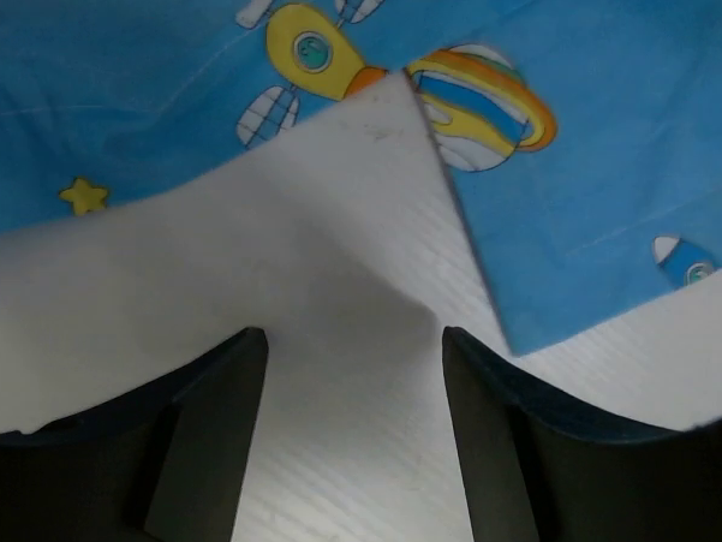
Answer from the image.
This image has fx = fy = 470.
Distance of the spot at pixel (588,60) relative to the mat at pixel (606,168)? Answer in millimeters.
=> 35
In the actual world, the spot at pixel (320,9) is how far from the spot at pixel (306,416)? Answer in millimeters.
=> 128
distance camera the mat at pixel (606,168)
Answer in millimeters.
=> 155
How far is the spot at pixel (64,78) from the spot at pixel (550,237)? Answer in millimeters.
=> 157
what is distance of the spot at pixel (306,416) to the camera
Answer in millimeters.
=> 157
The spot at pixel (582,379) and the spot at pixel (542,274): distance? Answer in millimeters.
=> 42
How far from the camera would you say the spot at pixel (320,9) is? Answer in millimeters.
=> 141
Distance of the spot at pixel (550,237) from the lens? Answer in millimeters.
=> 157
